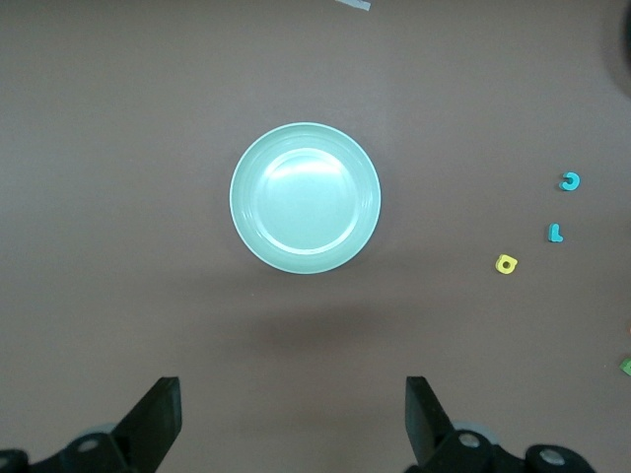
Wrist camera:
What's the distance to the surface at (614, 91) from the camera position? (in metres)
0.513 metres
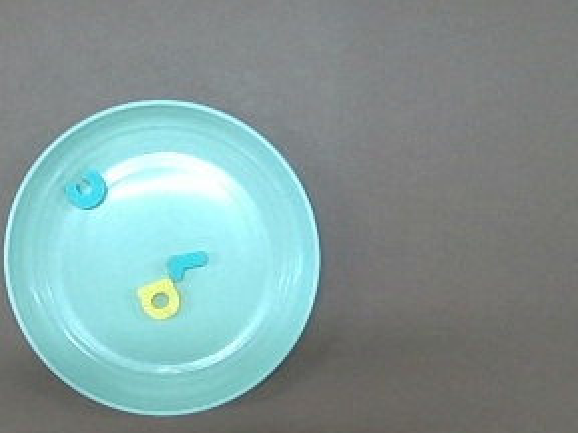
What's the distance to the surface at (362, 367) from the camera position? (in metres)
0.520 metres
